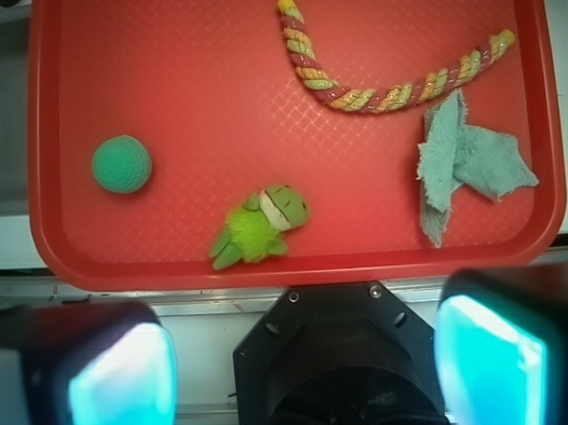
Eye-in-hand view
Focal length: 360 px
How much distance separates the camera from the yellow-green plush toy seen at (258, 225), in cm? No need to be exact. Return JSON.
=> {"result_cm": 24}
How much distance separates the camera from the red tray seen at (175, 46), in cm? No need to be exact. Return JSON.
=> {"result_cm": 27}
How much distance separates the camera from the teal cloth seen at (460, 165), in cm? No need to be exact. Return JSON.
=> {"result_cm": 26}
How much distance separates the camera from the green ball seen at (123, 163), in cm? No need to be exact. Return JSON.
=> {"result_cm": 24}
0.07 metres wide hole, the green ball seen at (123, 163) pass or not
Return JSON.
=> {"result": true}
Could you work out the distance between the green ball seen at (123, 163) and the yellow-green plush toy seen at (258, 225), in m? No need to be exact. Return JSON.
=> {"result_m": 0.10}
